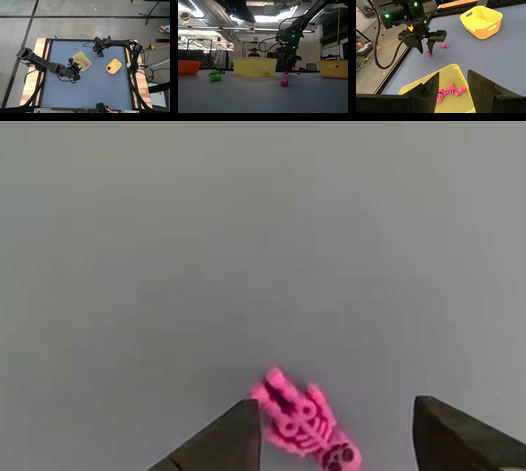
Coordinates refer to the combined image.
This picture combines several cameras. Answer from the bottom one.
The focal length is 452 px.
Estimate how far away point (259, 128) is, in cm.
11.5
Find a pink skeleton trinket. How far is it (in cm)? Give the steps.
Pixel: (308, 425)
Edge pixels: (251, 392), (359, 449)
Size in the image = √((359 - 251)² + (449 - 392)²) = 122 px
Physical size ≈ 3.4 cm
Distance from the camera = focal length · physical size / size in the image = 452 · 3.4 / 122 = 12.6 cm
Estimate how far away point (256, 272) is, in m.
0.120
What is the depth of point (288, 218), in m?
0.120
